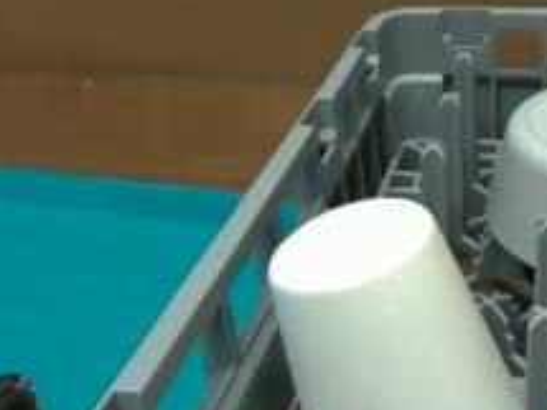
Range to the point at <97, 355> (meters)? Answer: About 0.414 m from the camera.
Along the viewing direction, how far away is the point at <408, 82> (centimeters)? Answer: It's 49.1 cm away.
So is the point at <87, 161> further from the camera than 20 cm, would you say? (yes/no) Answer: yes
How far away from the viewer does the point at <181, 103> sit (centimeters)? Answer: Maybe 67.4 cm.
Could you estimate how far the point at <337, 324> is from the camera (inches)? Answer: Roughly 9.9 in.
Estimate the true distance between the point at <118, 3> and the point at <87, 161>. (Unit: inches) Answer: Close to 6.8 in.
